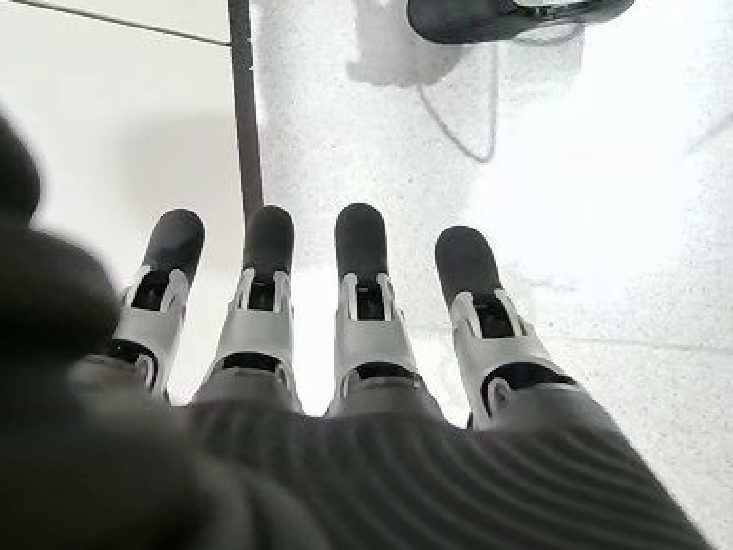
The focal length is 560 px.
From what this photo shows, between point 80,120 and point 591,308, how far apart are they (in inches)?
18.08

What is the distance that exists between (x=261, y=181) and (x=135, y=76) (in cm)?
21.4

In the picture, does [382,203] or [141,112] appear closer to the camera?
[141,112]

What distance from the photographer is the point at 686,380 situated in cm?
55.7

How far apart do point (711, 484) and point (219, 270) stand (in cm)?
47.3

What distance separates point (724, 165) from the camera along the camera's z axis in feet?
1.664

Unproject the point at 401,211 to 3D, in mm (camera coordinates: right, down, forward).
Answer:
(33, -64, 573)

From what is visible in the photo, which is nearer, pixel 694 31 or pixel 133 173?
pixel 133 173

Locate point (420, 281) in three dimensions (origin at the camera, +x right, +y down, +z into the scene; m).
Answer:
(0.052, 0.005, 0.587)

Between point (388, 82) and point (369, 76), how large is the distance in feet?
0.063

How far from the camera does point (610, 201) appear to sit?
1.744 feet

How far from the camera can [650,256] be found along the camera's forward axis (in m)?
0.537

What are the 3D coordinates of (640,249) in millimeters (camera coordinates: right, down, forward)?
(231, -24, 537)

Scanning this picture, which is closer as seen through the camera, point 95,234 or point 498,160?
point 95,234

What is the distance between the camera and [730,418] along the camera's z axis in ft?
1.827

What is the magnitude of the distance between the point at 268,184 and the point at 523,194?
24.8 centimetres

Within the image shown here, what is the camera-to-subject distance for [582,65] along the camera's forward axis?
50.8 cm

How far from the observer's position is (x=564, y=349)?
22.57 inches

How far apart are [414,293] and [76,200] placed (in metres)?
0.356

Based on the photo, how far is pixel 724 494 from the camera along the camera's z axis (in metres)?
0.573

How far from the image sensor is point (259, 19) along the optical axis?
1.797 ft
